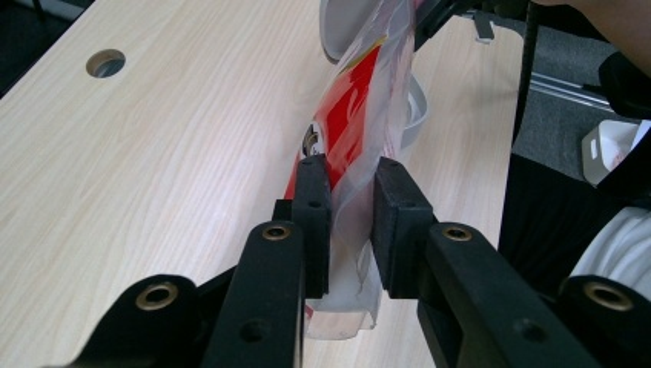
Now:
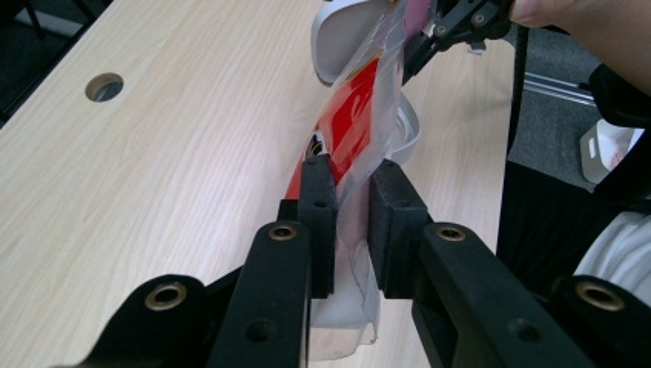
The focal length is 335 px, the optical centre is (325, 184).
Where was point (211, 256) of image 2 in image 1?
[209, 234]
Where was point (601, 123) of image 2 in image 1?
[603, 124]
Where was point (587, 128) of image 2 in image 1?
[589, 129]
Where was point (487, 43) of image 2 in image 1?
[495, 30]
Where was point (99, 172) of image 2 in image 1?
[98, 147]
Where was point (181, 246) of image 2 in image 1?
[180, 223]
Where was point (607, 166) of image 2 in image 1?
[608, 167]
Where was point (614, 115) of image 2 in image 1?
[625, 106]
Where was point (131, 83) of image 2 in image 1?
[133, 60]
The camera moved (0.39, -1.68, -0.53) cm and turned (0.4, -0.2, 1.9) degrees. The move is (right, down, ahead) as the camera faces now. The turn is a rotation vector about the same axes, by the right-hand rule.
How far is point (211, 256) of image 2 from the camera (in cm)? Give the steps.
Match in image 1: (209, 234)
Lens distortion: small
Corrected for the turn = (209, 234) rotated by (-0.4, 0.2, -1.9) degrees = (212, 240)
Shift in y = 240 - 256 = -16 px
Pixels from centre = 240 - 184 = 56 px
Depth = (focal length * move down - pixels from centre * move ahead) / shift = (335 * (-1.68) - 56 * (-0.53)) / (-16) = (-562.8 - (-29.68)) / (-16) = -533.12 / (-16) = 33.3 cm
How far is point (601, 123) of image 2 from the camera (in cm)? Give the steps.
Match in image 1: (603, 124)
Lens distortion: small
Corrected for the turn = (603, 124) rotated by (-0.4, 0.2, -1.9) degrees = (603, 117)
Shift in y = 117 - 123 = -6 px, too small to triangulate
Depth: about 106.5 cm
